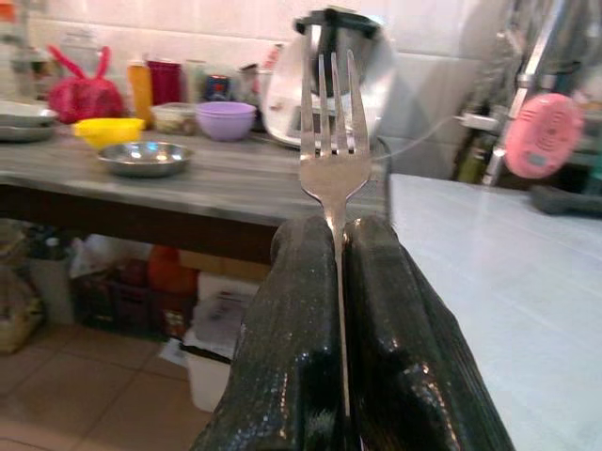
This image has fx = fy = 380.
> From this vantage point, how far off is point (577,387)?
Its depth is about 260 millimetres.
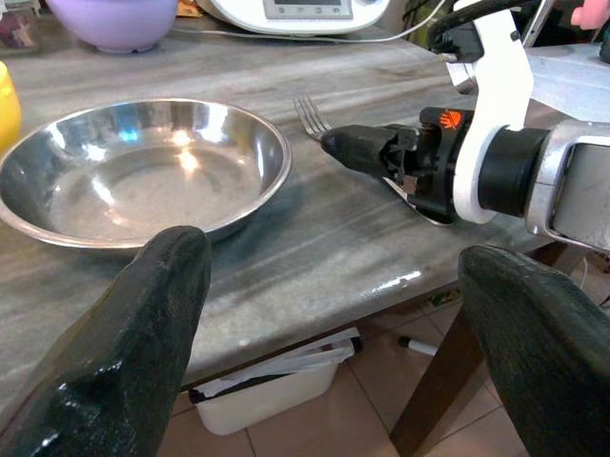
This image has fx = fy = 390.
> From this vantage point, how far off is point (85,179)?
Its depth is about 246 millimetres.
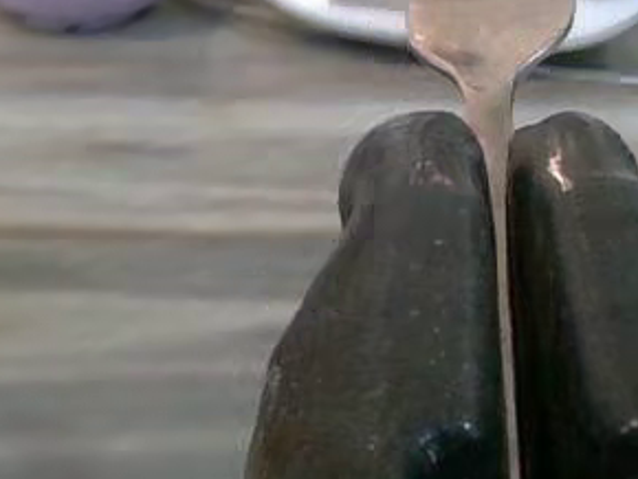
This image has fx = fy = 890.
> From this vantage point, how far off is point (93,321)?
Its depth is about 298 millimetres.
